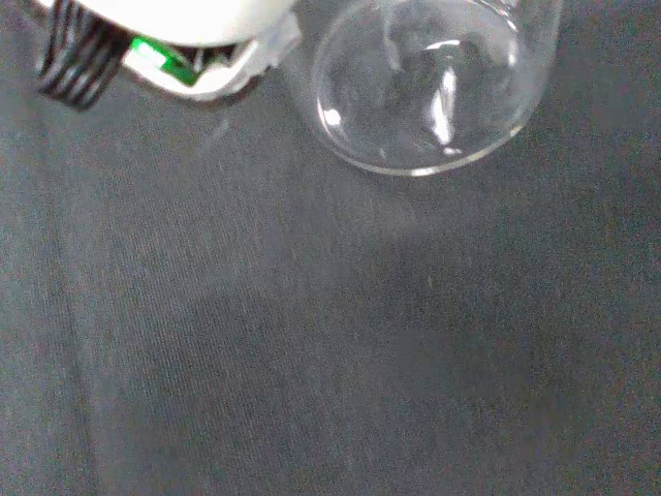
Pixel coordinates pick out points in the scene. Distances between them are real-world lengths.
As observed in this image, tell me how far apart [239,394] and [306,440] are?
0.062 feet

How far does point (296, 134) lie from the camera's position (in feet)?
0.595

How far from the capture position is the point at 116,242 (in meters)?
0.170

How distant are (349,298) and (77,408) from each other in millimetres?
68

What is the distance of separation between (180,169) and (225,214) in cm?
2.2

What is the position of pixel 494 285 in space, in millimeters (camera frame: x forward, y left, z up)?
(151, -38, -9)

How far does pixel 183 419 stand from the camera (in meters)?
0.142

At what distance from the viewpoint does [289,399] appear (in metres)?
0.141

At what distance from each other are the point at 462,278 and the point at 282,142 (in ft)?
0.215

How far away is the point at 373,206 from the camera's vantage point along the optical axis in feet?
0.542

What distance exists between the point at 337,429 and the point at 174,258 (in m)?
0.062

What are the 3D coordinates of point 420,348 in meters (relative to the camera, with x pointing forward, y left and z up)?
(0.143, -0.020, -0.023)

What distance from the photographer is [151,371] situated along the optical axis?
14.9cm

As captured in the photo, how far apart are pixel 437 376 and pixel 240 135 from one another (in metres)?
0.091

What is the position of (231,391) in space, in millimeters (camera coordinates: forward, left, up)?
(143, 23, -32)

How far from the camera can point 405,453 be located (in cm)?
13.3

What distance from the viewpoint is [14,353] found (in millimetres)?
156

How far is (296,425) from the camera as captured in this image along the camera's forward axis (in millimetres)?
138
